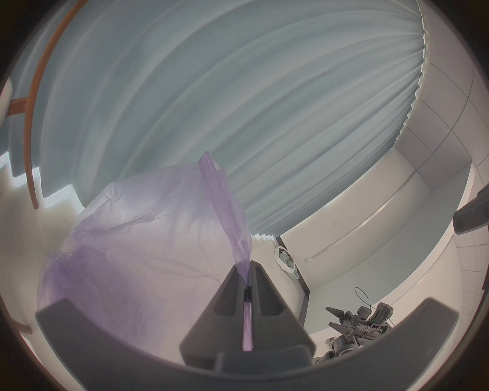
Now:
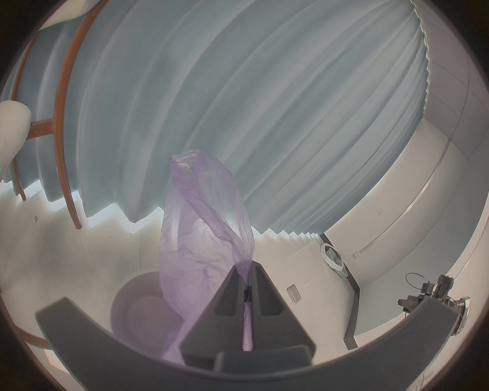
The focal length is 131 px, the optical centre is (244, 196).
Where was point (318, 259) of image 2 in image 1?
[271, 260]
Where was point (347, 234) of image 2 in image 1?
[301, 240]
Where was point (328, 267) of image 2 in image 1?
[280, 269]
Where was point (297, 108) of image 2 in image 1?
[262, 117]
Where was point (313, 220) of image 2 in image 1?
[268, 223]
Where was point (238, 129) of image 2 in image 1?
[195, 129]
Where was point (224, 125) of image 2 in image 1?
[183, 123]
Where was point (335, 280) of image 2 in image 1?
[286, 281]
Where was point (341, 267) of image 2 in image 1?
[292, 270]
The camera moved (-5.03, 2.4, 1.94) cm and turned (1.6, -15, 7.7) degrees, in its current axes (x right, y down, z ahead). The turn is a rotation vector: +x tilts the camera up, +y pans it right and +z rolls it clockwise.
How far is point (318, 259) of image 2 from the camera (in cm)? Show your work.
Same point in image 1: (271, 260)
Lens distortion: too large to triangulate
Depth ~ 126.6 cm
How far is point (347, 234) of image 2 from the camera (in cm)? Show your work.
Same point in image 1: (301, 240)
Lens distortion: too large to triangulate
Depth ~ 152.3 cm
